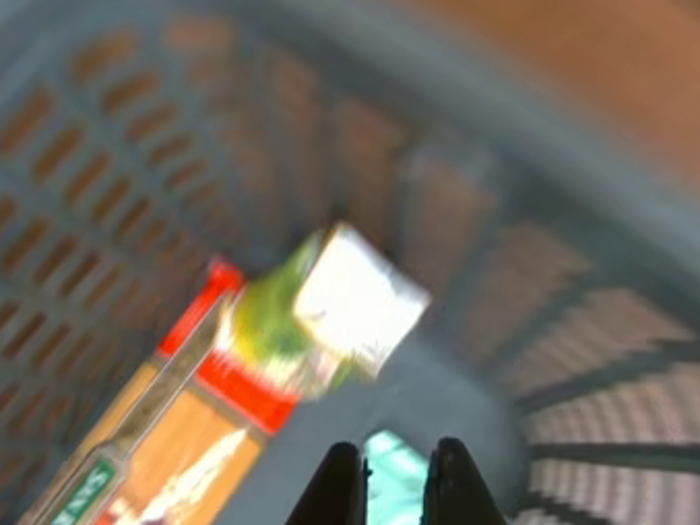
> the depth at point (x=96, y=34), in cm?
I'd estimate 23.5cm.
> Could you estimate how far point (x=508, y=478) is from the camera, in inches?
About 15.2in from the camera.
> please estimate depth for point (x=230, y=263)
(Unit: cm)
About 42.2cm from the camera.
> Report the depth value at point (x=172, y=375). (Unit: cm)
It's roughly 38.5cm from the lens.
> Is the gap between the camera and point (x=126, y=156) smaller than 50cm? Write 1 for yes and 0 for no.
1
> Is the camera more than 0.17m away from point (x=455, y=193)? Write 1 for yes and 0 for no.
1
